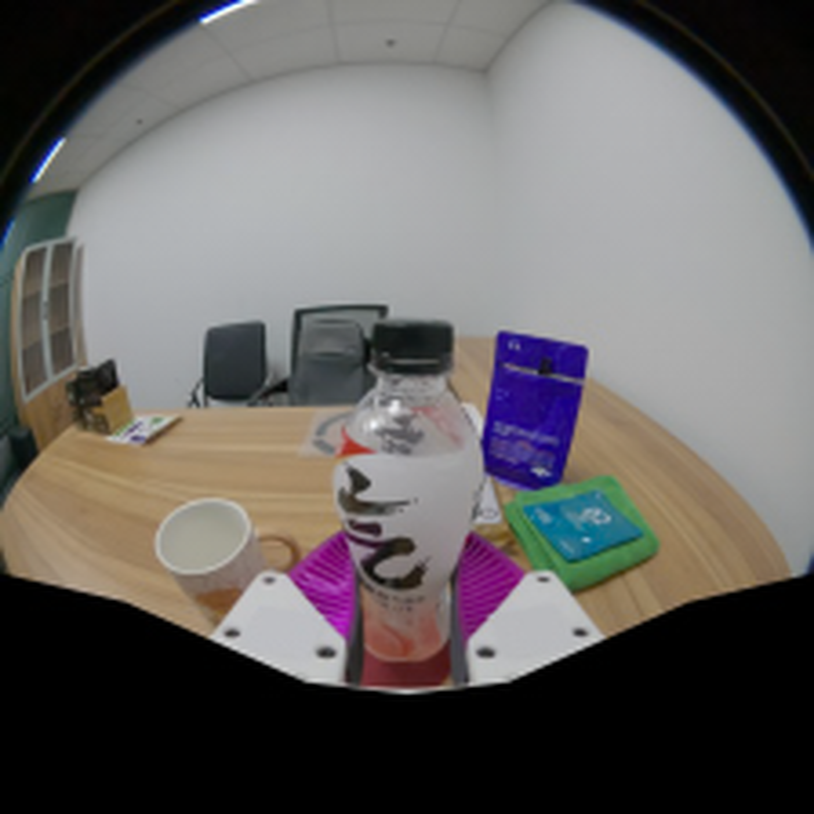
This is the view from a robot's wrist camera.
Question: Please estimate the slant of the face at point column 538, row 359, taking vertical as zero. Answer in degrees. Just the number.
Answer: 5

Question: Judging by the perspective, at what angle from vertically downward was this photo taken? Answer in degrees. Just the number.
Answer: 67

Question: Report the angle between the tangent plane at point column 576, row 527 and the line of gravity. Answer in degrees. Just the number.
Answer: 86

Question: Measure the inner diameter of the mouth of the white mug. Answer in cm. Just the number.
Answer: 8.5

